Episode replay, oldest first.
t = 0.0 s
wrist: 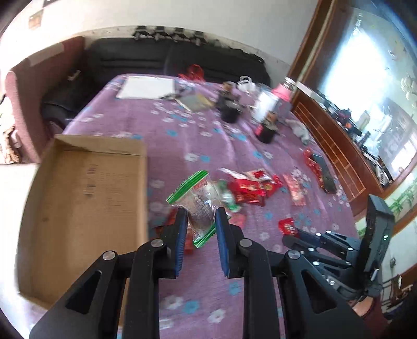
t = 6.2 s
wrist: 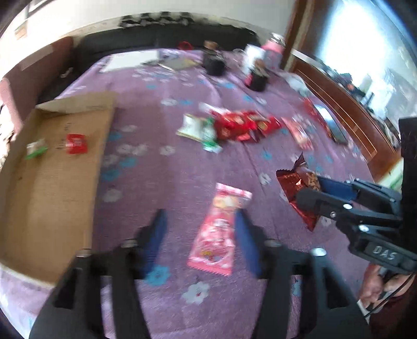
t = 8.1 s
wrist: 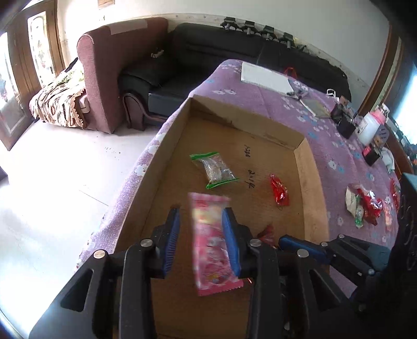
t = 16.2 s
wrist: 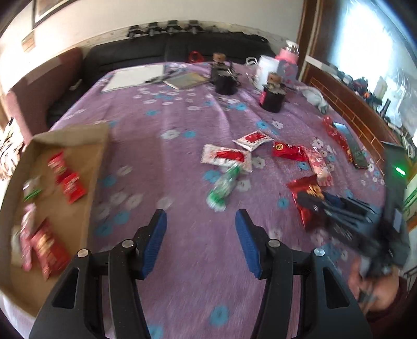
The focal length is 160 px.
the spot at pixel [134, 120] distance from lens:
287 millimeters
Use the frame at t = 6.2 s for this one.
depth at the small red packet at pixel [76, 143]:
179 millimeters
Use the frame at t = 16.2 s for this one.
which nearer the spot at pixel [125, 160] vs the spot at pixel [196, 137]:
the spot at pixel [125, 160]
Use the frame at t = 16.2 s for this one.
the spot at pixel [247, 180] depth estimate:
219 millimeters
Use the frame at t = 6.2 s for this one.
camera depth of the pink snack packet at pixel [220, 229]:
163 millimeters
